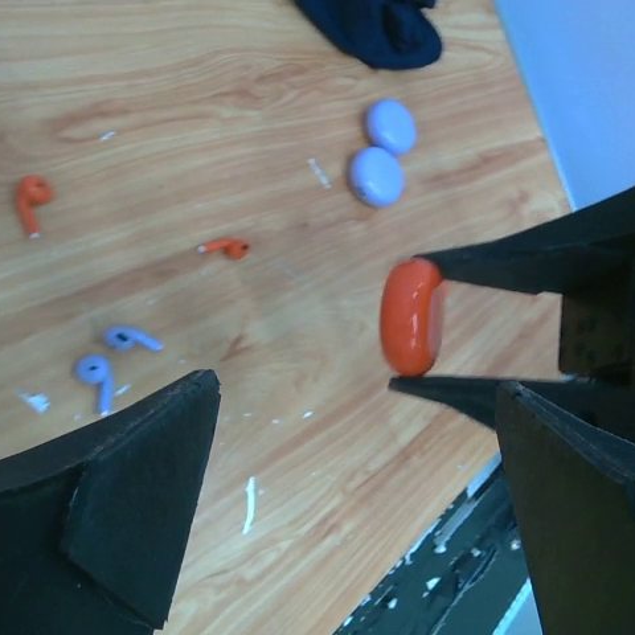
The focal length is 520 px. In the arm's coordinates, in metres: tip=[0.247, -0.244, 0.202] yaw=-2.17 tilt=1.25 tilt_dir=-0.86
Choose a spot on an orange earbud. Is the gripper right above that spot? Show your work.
Orange earbud: at (33, 188)
Going straight down, the gripper lands at: (148, 424)
Offset right in the picture ≈ -0.081 m
Offset up in the picture ≈ 0.115 m
Picture right, in the arm's axes = (cos(yaw), sin(yaw)) = (cos(-2.17), sin(-2.17)) = (-0.564, -0.826)
Picture up, in the arm's axes = (-sin(yaw), cos(yaw)) = (0.826, -0.564)
Move = offset right × picture right + offset up × picture up = -0.081 × (-0.564, -0.826) + 0.115 × (0.826, -0.564) = (0.141, 0.002) m
New position = tip + move = (0.247, -0.244) + (0.141, 0.002) = (0.388, -0.242) m
Length of the move = √(0.141² + 0.002²) = 0.141 m
Lined up (within 0.02 m)? 0.141 ≥ 0.02, so no
